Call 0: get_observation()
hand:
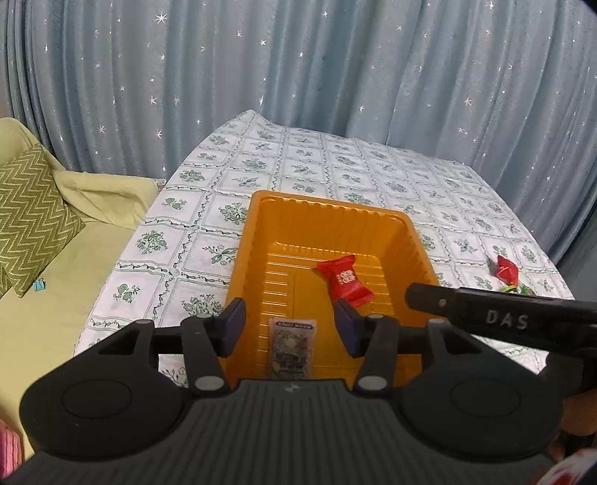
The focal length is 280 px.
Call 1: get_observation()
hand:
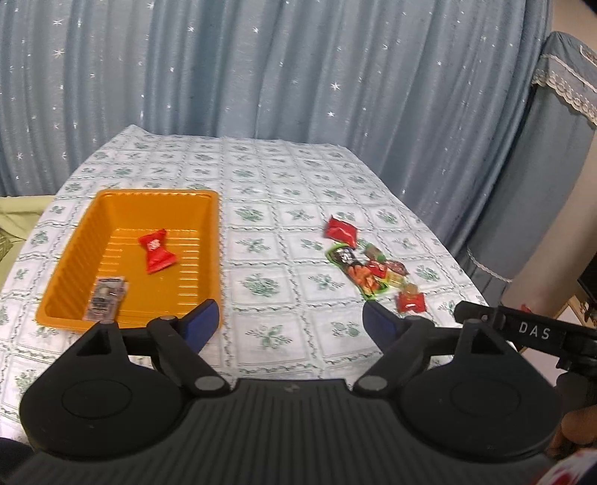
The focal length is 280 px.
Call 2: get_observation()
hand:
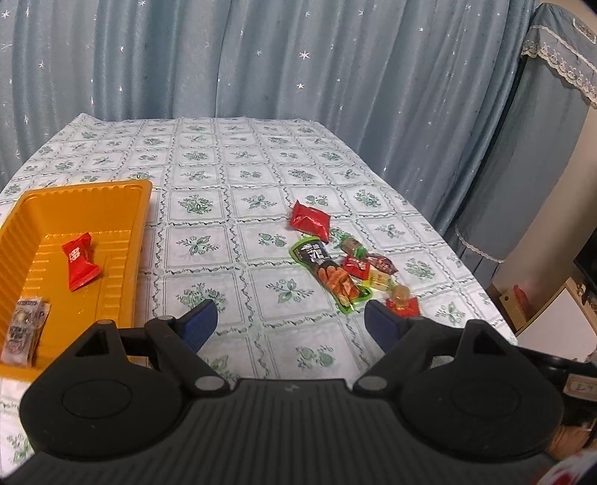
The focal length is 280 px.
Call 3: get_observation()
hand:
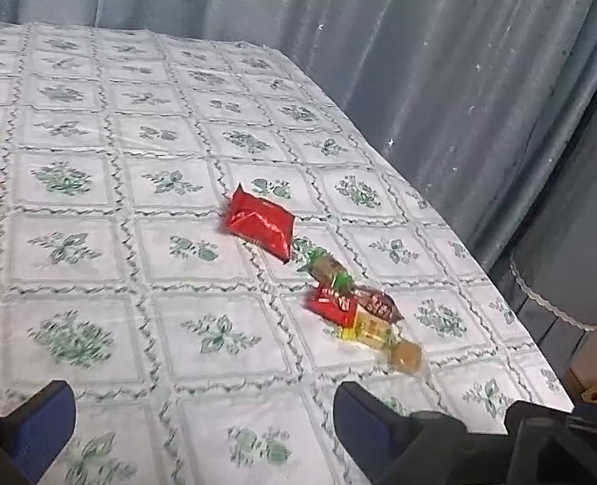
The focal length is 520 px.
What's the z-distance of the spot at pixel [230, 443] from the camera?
Roughly 28.6 cm.
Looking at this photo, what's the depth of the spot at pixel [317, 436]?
Roughly 31.2 cm.
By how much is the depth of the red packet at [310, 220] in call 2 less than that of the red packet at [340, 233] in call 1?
10.3 cm.
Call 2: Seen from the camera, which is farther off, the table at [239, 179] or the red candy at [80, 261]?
The table.
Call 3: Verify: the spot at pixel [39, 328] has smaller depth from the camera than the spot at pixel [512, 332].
Yes.
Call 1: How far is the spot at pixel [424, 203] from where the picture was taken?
Roughly 137.5 cm.
